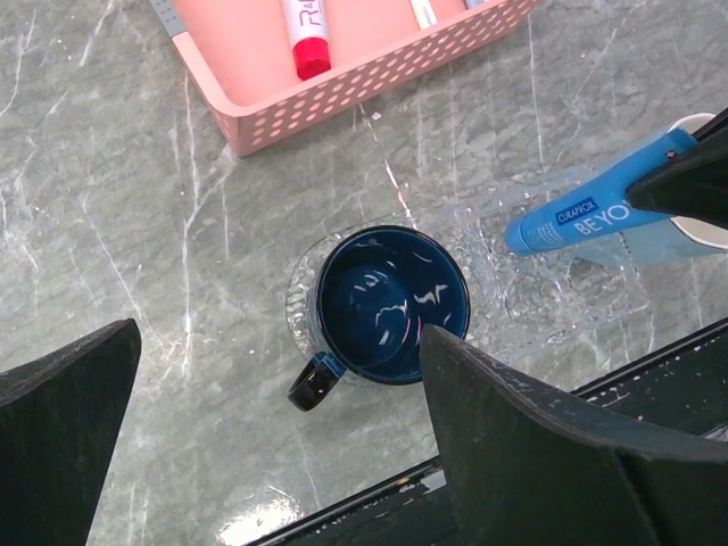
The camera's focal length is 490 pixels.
Q: Nudge the blue toothpaste tube at (592, 213) a little leftward in the picture: are the glossy dark blue mug at (388, 290) and the blue toothpaste tube at (592, 213) then further apart or closer together?
A: closer together
Q: Sweeping your eyes across the image from left to right, which do you reach first, the glossy dark blue mug at (388, 290) or the blue toothpaste tube at (592, 213)?
A: the glossy dark blue mug
